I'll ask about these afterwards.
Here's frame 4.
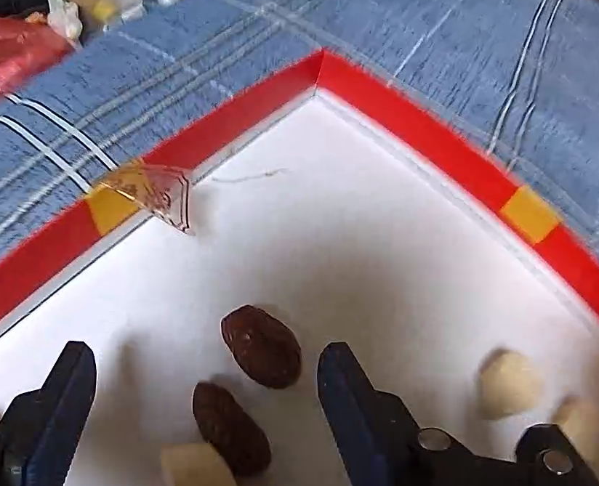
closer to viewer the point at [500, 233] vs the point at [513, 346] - the point at [513, 346]
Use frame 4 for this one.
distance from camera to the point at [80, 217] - 13.0 cm
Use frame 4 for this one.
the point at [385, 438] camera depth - 8.2 cm
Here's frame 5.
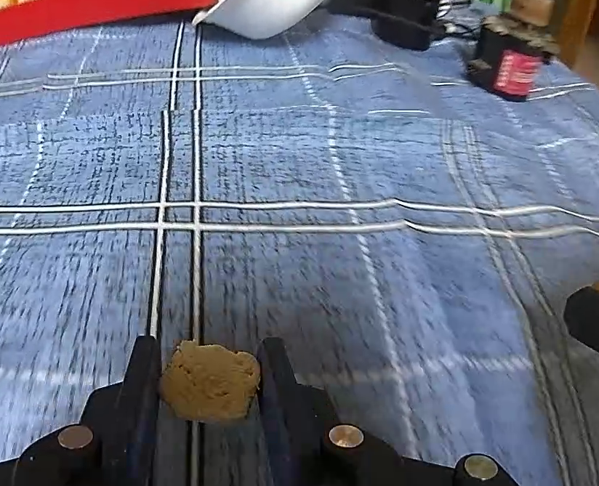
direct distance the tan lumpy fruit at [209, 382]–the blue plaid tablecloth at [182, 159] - 13.9 cm
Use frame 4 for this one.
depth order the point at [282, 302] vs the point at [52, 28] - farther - the point at [52, 28]
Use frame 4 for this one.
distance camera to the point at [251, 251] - 16.4 cm
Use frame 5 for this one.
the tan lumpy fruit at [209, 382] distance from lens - 10.5 cm
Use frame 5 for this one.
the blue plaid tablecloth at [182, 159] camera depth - 21.5 cm
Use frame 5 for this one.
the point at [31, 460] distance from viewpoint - 6.1 cm
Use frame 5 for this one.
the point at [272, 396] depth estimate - 9.5 cm
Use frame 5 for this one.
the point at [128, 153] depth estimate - 21.2 cm
